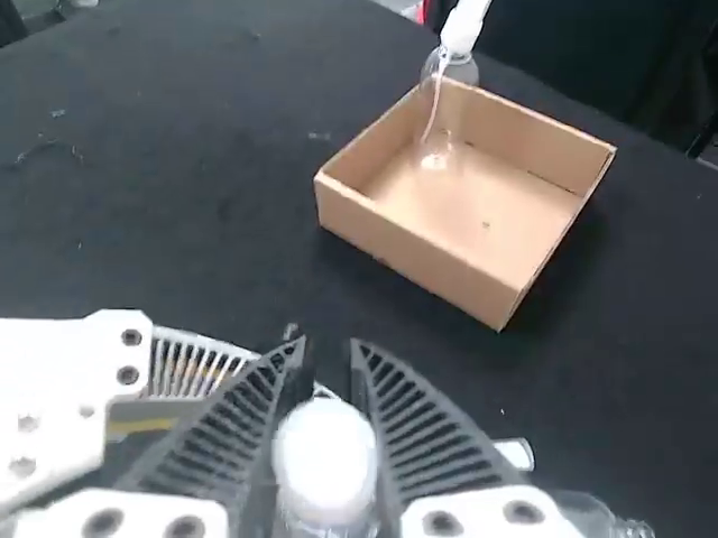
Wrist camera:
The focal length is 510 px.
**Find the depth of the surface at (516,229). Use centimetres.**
The surface at (516,229) appears at a camera distance of 36 centimeters.

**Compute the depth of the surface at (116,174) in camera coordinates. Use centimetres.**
In this image, the depth of the surface at (116,174) is roughly 39 centimeters.

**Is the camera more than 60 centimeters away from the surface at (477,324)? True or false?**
False

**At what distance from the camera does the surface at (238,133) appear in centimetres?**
From the lens, the surface at (238,133) is about 41 centimeters away.

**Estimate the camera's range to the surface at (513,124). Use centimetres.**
The picture puts the surface at (513,124) at a depth of 37 centimeters.

